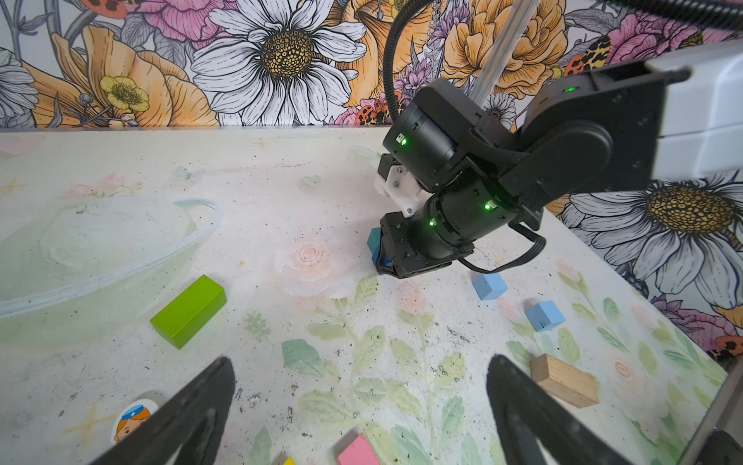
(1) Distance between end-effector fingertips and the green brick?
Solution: 0.241 m
